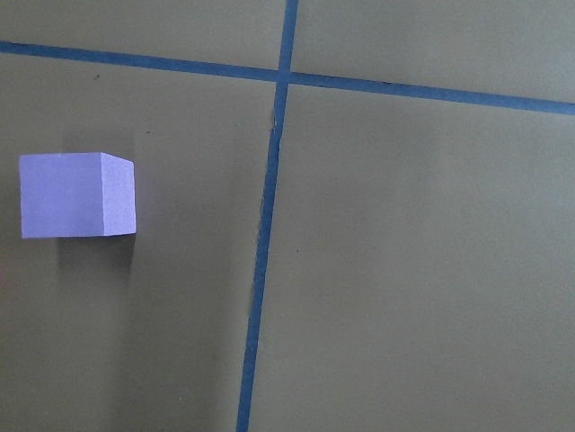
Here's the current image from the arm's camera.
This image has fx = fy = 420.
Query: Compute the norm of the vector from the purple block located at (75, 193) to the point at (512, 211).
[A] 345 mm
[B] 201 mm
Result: [A]
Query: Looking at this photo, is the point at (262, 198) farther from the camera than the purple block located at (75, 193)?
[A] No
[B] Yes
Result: [B]
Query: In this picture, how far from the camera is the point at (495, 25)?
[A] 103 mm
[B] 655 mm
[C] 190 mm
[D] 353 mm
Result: [D]
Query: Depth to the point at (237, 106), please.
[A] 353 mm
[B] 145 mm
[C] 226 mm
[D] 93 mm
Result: [A]
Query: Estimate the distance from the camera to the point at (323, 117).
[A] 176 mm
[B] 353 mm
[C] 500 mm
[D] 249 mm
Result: [B]
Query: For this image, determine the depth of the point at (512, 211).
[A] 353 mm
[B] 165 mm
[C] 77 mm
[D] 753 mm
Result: [A]
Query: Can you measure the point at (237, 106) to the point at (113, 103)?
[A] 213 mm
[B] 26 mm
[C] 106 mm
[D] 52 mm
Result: [C]
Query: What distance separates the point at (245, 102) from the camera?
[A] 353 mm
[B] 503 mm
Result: [A]
